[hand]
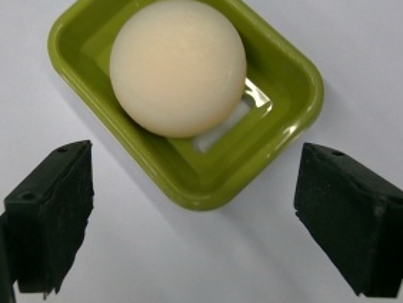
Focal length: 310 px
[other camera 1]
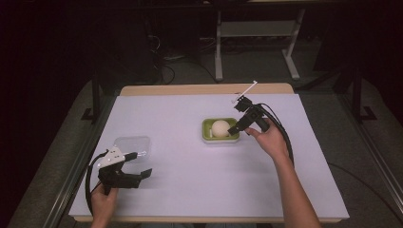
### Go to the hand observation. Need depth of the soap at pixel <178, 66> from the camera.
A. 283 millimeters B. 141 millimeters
B.

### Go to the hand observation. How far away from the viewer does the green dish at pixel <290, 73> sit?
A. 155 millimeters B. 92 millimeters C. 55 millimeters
A.

